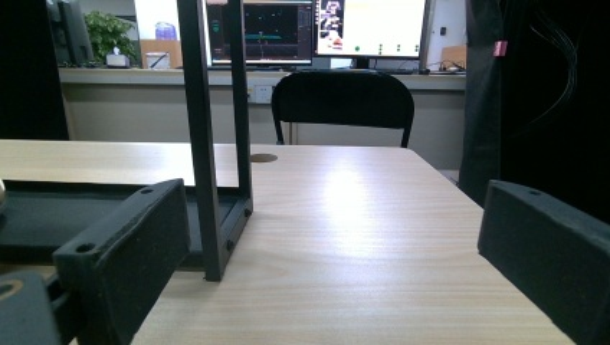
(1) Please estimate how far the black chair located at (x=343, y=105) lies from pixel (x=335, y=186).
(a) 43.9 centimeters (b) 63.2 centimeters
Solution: b
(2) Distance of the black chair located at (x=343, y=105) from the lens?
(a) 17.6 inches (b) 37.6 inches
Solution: b
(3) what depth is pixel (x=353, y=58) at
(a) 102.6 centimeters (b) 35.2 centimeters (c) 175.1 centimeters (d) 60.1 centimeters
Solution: c
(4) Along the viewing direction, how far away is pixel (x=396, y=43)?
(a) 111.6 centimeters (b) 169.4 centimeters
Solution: b
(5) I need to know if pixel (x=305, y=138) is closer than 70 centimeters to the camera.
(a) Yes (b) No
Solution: b
